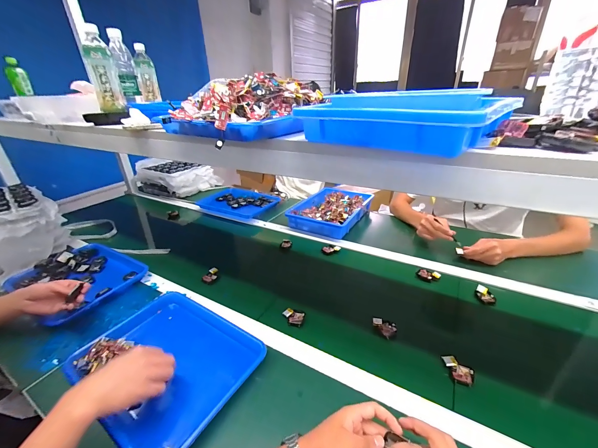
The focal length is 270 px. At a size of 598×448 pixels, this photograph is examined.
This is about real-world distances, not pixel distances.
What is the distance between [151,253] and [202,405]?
542 mm

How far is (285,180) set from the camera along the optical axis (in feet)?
4.786

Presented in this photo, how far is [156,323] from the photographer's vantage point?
0.637 m

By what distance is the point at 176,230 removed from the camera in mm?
1458

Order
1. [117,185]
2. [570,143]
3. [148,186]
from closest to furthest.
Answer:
[570,143]
[148,186]
[117,185]

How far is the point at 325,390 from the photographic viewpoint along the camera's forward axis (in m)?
0.518

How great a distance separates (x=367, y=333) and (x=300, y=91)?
0.502 meters

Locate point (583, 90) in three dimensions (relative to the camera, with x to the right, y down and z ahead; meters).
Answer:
(0.438, -0.206, 0.409)

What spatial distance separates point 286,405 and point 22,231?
896mm

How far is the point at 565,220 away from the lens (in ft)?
2.589

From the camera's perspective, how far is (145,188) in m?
1.392

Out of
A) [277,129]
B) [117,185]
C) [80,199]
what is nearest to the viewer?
[277,129]

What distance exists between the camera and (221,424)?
0.446 meters

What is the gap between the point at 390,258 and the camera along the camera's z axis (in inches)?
31.95

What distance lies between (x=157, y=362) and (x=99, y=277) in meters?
0.507

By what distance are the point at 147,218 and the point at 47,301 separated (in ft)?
2.954

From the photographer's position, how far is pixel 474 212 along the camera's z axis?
999 millimetres

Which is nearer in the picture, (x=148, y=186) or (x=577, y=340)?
(x=577, y=340)

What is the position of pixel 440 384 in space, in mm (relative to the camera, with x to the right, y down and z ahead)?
(262, 297, 492)

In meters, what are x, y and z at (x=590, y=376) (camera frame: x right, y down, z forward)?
(0.676, 0.355, 0.618)

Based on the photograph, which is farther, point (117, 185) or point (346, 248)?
point (117, 185)

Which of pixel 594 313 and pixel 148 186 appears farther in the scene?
pixel 148 186

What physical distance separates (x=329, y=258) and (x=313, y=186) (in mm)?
668
